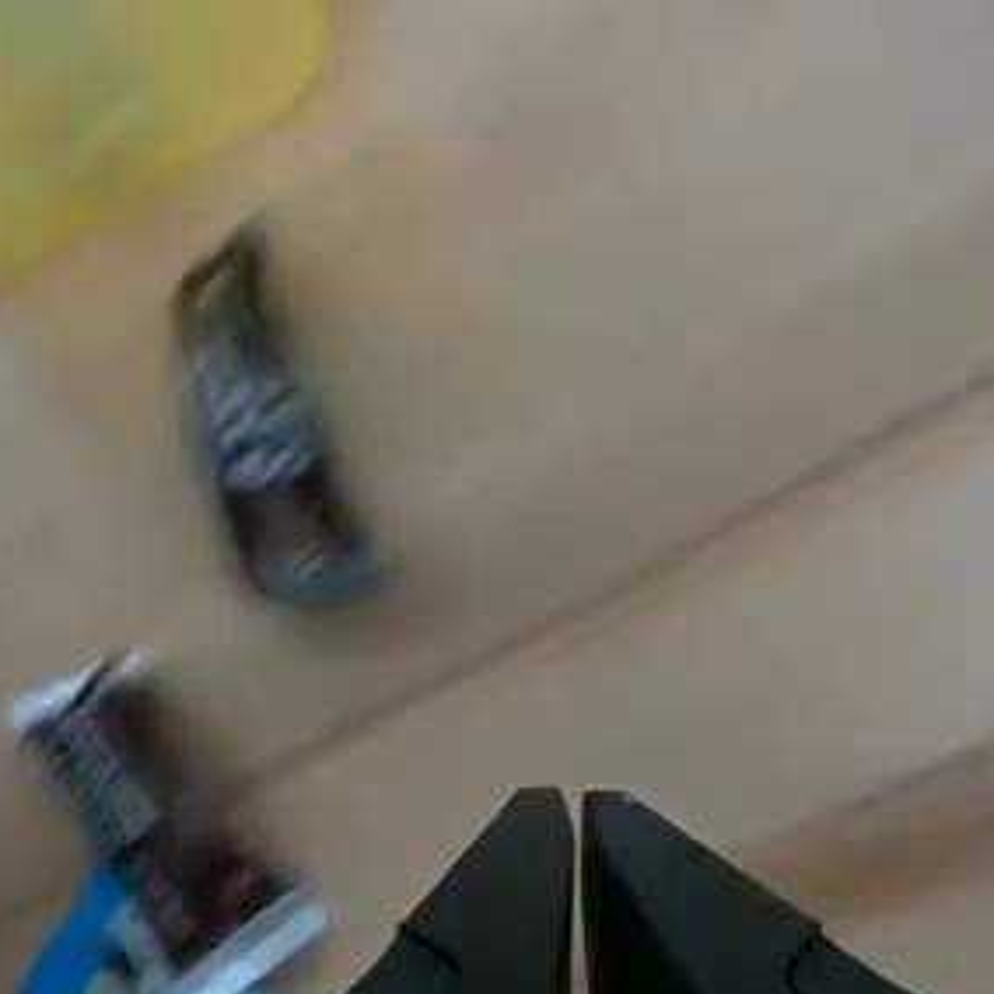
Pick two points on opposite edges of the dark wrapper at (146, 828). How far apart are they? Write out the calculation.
Actual size ≈ 7.3 cm
Opposite edges: (48, 687), (251, 980)
Size in pixels = sqrt((251 - 48)^2 + (980 - 687)^2) = 356 px
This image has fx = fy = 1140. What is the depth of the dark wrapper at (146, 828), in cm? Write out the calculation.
Distance = focal length * actual size / size in pixels = 1140 * 7.3 / 356 = 23.4 cm
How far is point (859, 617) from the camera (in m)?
0.203
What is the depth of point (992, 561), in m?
0.198
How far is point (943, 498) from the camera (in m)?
0.201
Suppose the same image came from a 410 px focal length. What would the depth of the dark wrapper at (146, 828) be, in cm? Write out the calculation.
Distance = focal length * actual size / size in pixels = 410 * 7.3 / 356 = 8.4 cm
